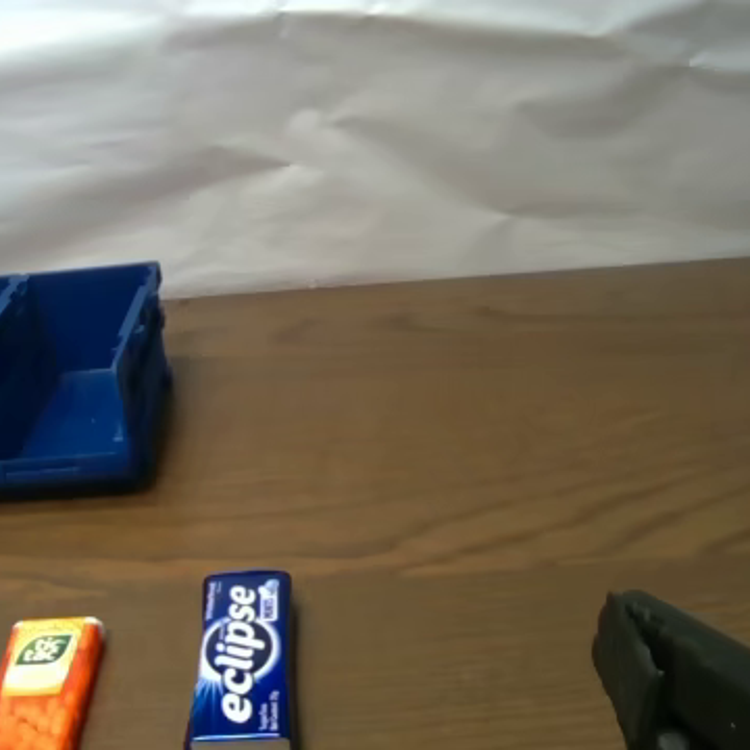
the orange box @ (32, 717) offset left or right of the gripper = 9.7 centimetres left.
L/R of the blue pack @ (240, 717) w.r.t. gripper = Left.
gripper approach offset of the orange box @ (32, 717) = 8.9 centimetres.
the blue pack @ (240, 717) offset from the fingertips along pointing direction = 8.3 centimetres.
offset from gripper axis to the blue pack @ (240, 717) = 1.8 centimetres left, 14.7 centimetres down.
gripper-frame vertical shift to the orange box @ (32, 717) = 15.7 centimetres down.
